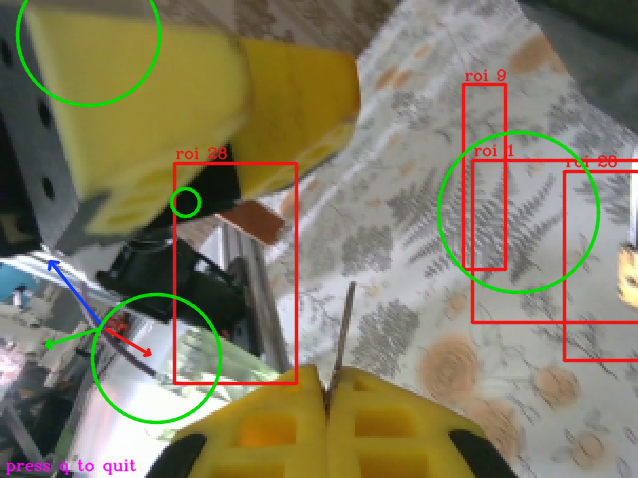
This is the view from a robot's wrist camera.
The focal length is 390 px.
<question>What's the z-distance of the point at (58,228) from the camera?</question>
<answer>3.4 inches</answer>
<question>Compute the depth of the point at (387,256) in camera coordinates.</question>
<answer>12.3 inches</answer>
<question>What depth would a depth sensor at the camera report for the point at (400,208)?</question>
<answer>13.1 inches</answer>
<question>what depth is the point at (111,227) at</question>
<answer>3.8 inches</answer>
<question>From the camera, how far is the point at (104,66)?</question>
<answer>2.7 inches</answer>
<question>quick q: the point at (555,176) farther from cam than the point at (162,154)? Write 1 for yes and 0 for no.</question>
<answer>1</answer>
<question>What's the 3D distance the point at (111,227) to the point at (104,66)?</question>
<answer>1.7 inches</answer>
